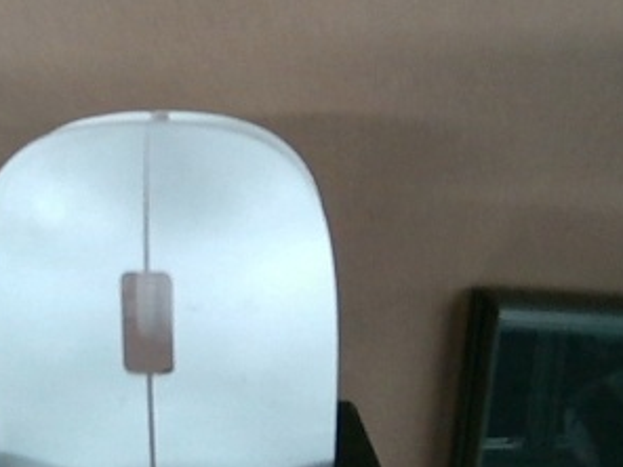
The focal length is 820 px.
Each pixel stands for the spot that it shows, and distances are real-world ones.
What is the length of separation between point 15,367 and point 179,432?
0.028m

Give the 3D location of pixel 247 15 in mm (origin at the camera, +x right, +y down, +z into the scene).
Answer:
(-13, -45, 166)

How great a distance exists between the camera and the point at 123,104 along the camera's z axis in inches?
6.62

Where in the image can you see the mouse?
(150, 362)

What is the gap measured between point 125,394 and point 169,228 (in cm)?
2.8

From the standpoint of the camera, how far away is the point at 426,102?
175 millimetres

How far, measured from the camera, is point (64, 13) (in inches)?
6.38

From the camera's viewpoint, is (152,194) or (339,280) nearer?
(152,194)

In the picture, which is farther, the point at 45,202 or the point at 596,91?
the point at 596,91

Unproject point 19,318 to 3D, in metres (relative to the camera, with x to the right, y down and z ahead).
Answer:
(-0.045, 0.013, 0.123)

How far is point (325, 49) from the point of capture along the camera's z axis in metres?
0.170

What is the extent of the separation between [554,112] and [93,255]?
0.107m

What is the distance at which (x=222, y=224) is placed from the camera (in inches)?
4.79

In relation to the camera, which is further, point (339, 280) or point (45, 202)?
point (339, 280)

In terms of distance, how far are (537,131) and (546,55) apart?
1.6cm

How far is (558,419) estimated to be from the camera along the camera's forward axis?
0.600ft

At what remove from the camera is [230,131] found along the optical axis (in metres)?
0.122

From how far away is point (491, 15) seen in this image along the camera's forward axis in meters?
0.172
